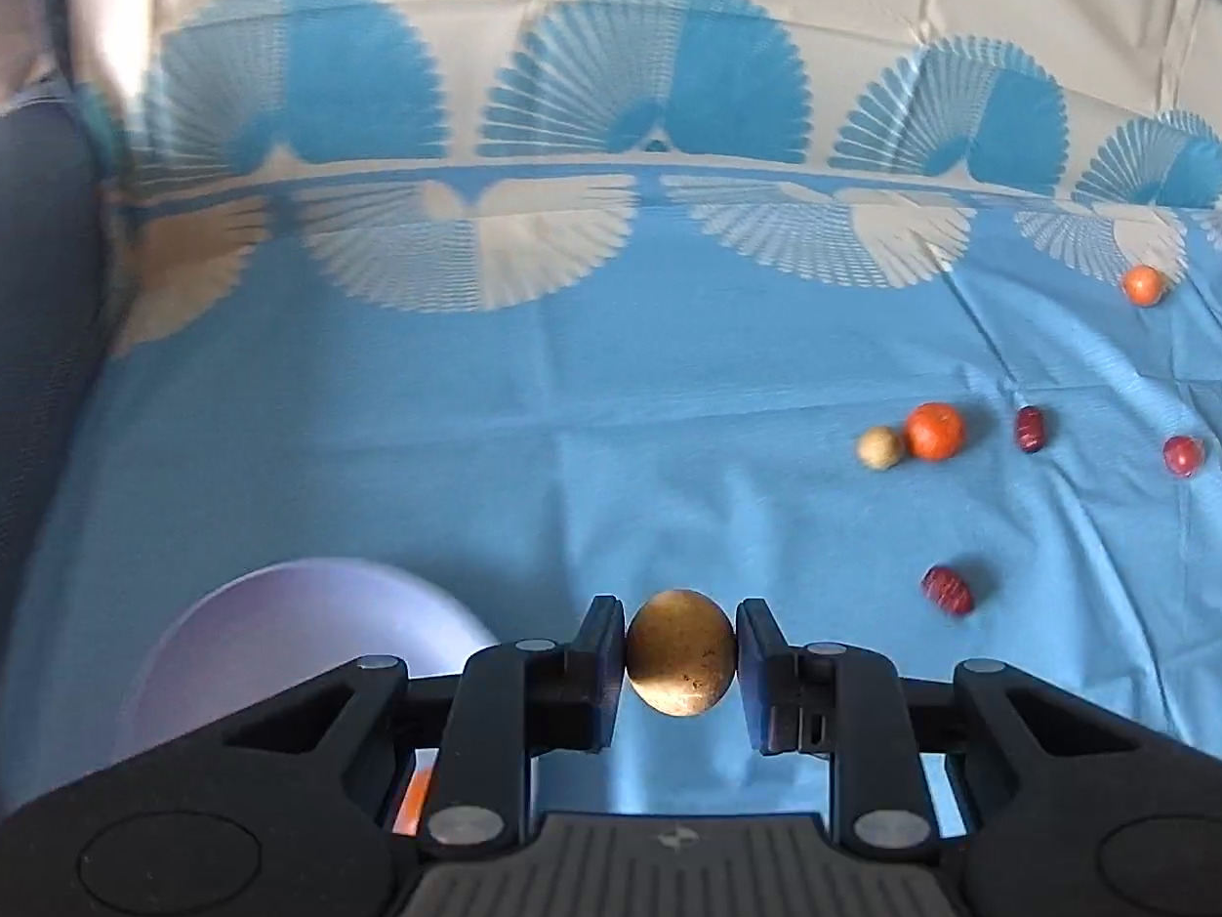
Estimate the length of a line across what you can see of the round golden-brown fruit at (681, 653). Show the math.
Real span ≈ 2.5 cm
Endpoints: (681, 590), (681, 717)
Span in the image = 717 - 590 = 127 px
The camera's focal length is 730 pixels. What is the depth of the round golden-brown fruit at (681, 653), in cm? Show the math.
Depth = focal length * real span / span in the image = 730 * 2.5 / 127 = 14.4 cm
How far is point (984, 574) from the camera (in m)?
0.38
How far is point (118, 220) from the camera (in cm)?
41.7
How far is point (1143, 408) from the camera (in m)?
0.47
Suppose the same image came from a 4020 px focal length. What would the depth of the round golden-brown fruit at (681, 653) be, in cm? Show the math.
Depth = focal length * real span / span in the image = 4020 * 2.5 / 127 = 79.1 cm
